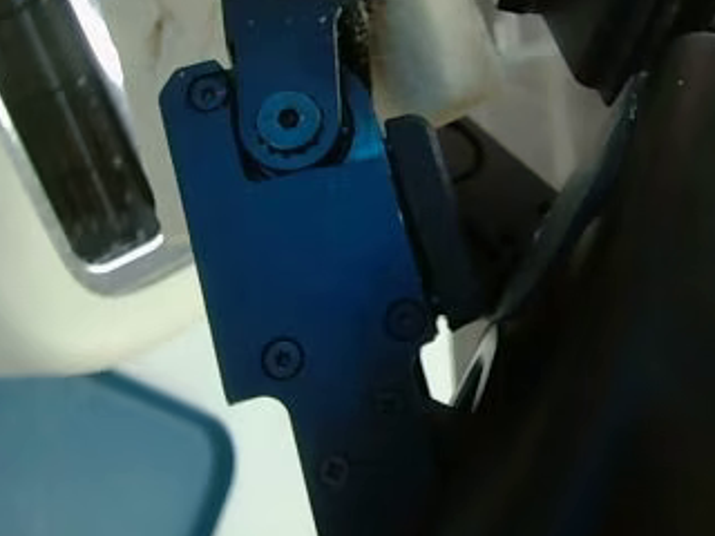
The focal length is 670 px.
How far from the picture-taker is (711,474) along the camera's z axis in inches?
1.98

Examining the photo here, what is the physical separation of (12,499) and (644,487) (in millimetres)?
359

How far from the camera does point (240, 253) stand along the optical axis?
0.073 m

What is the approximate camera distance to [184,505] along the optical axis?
0.419 m

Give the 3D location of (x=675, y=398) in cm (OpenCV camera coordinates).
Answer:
(2.5, 1.0, 5.1)

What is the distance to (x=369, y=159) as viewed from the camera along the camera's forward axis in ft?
0.235

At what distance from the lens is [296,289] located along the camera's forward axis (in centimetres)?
7.2

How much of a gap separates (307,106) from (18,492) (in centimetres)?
34.1

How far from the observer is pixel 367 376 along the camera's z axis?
7.1 cm

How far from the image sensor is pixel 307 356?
7.2 centimetres

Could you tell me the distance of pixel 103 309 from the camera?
0.219 meters

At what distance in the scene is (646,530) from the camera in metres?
0.050

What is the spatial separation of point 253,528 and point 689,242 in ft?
1.450

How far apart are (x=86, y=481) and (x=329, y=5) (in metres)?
0.358

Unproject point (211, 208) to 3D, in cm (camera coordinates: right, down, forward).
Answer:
(-1.5, -0.6, 7.3)

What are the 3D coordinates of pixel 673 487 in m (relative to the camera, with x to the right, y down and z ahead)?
(0.024, 0.017, 0.050)

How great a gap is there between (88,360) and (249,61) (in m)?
0.167

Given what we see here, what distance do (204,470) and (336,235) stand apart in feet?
1.275
